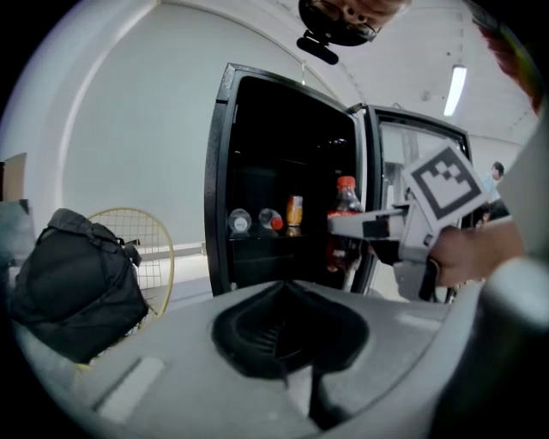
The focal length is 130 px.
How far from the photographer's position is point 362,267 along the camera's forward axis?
11.62 inches

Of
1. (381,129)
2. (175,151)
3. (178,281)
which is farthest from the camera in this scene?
(175,151)

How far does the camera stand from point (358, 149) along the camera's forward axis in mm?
309

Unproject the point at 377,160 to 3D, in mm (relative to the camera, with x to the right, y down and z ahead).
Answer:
(243, -142, 259)

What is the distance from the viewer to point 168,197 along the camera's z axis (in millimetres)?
610

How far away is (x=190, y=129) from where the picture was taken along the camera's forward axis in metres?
0.61

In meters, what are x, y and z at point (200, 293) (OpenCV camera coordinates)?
(-0.411, 0.398, 0.557)

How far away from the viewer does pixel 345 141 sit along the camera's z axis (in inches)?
12.97

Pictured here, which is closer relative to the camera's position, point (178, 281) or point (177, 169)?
point (178, 281)

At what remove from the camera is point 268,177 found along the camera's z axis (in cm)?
51.8

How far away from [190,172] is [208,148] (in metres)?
0.66

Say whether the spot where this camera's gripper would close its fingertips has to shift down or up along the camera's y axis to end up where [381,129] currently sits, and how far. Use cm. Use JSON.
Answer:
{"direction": "up", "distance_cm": 29.8}

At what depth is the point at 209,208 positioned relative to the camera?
19.6cm

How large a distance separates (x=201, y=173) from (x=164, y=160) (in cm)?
23.5

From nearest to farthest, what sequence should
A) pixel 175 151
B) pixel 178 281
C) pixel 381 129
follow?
pixel 381 129 → pixel 178 281 → pixel 175 151

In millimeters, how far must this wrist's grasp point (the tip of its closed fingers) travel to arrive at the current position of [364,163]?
375

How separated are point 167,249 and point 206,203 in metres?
0.67

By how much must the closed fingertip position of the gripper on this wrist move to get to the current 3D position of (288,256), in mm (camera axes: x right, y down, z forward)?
(37, 124, 461)

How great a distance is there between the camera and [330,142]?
0.36 m

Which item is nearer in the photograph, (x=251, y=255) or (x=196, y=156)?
(x=251, y=255)

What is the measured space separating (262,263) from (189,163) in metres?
0.71

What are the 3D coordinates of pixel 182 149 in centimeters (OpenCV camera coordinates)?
(-57.5, -40.7, 61.0)

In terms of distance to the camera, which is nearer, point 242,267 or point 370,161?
point 370,161

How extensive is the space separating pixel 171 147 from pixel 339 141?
85.9 cm

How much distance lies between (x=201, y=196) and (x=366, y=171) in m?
0.83

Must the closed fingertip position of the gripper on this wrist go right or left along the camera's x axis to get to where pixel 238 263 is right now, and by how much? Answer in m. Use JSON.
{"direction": "left", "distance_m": 0.169}

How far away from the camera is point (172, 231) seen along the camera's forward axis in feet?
2.10
